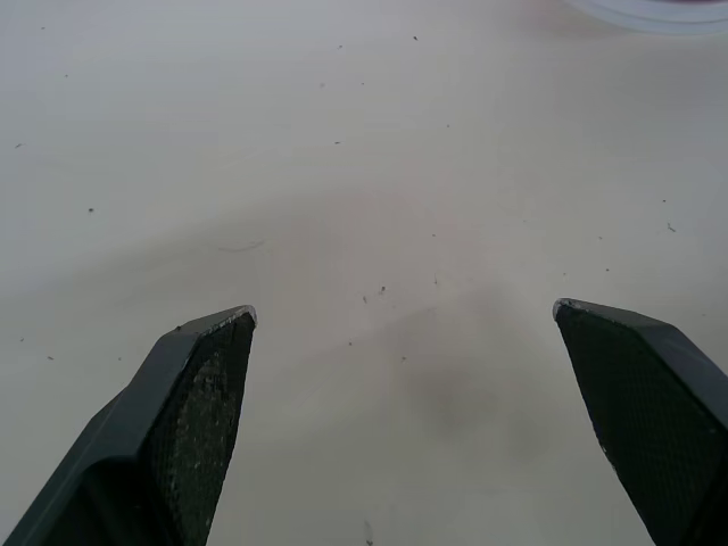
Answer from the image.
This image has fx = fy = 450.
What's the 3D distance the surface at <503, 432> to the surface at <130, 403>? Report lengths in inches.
3.5in.
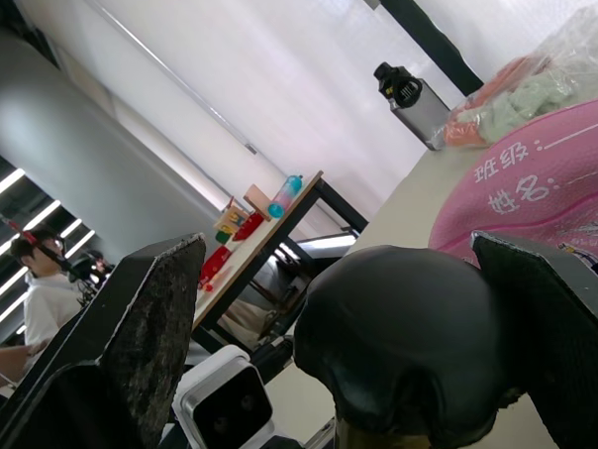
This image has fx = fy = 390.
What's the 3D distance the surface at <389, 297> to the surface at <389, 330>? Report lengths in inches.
0.3in.
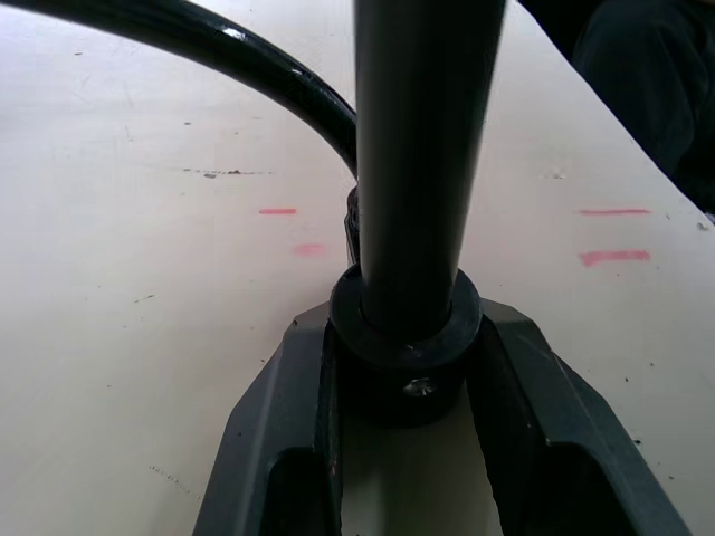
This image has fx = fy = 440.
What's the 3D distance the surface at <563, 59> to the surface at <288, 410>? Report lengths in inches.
8.8in.
